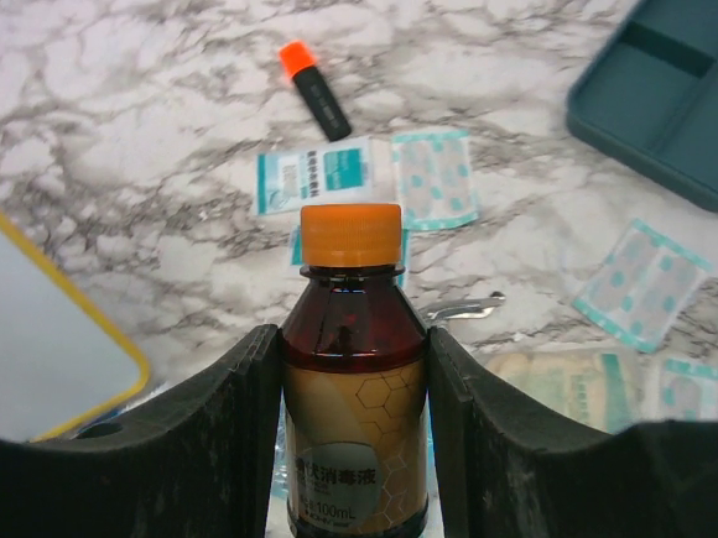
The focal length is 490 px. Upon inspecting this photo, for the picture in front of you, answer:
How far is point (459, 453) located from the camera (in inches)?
3.33

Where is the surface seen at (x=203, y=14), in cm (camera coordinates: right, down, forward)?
(-15.7, -25.8, 49.5)

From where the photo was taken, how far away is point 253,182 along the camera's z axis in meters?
0.427

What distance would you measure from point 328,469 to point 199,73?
44.5 centimetres

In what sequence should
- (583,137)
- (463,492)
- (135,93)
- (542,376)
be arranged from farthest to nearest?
1. (135,93)
2. (583,137)
3. (542,376)
4. (463,492)

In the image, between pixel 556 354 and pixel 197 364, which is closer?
pixel 556 354

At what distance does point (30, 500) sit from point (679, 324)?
1.290 ft

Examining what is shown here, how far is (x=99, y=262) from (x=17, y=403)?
0.132 meters

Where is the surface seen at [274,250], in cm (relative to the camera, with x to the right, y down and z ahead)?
(-7.0, -1.5, 40.4)

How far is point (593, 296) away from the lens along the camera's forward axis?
1.159 ft

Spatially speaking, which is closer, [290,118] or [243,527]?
[243,527]

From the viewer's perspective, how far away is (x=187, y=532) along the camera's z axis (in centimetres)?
7.1

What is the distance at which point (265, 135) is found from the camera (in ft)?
1.441

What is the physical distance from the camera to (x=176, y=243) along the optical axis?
1.380 feet

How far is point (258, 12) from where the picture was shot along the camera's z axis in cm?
48.5

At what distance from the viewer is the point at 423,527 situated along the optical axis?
142mm

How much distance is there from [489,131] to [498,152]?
0.070ft

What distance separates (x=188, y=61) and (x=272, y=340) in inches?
17.17

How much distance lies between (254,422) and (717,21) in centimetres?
50.6

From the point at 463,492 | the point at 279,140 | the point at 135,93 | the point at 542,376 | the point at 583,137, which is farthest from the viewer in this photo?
the point at 135,93

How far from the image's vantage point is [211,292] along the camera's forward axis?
1.318 feet

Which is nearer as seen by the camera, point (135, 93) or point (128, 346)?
point (128, 346)

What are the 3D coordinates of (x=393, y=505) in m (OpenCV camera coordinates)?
(0.009, 0.064, 0.130)
